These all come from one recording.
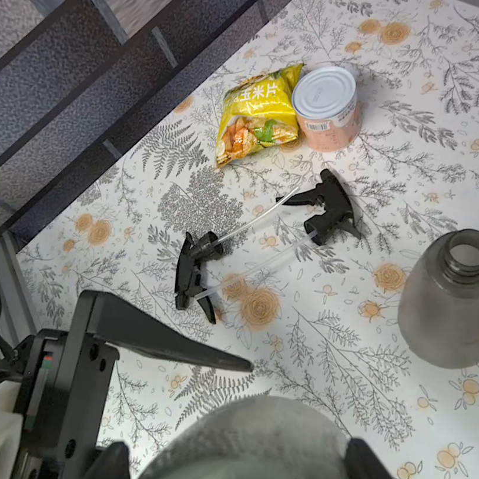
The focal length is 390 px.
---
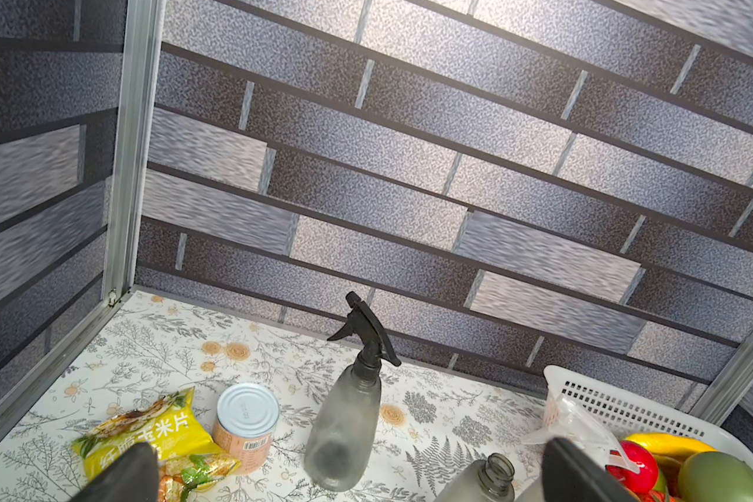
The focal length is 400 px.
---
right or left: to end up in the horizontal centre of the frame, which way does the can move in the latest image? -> right
